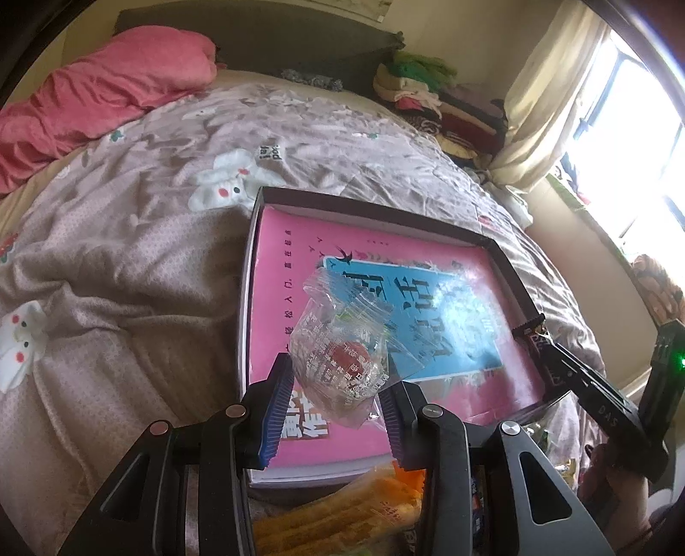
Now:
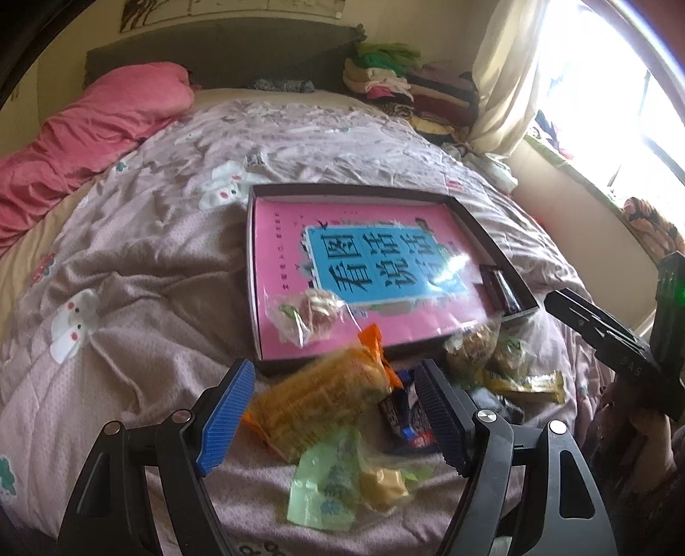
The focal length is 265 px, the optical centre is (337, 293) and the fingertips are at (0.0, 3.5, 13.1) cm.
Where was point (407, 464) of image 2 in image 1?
out of view
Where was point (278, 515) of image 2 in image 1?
out of view
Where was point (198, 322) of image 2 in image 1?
[164, 381]
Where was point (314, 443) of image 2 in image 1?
out of view
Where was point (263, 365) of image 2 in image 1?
[253, 484]
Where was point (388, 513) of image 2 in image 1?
out of view
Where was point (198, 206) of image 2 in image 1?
[188, 203]
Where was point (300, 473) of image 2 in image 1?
out of view
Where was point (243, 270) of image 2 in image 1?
[233, 316]
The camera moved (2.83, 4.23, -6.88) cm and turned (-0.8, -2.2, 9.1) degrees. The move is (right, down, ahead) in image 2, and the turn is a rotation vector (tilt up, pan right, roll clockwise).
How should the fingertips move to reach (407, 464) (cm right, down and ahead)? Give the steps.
In image 1: out of view, so can't triangulate
Depth ≈ 15.2 cm
Right of the camera ≈ 4.9 cm
Down from the camera ≈ 12.0 cm
From the fingertips = (right, down, depth) - fingertips = (4.9, 12.0, 15.2) - (0.0, 3.5, 13.1) = (4.9, 8.5, 2.1) cm
Between the fingers? no
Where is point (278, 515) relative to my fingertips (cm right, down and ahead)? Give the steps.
In image 1: out of view, so can't triangulate
Depth ≈ 11.2 cm
Right of the camera ≈ -3.5 cm
Down from the camera ≈ 13.1 cm
From the fingertips = (right, down, depth) - fingertips = (-3.5, 13.1, 11.2) - (0.0, 3.5, 13.1) = (-3.5, 9.6, -1.9) cm
Between the fingers? no
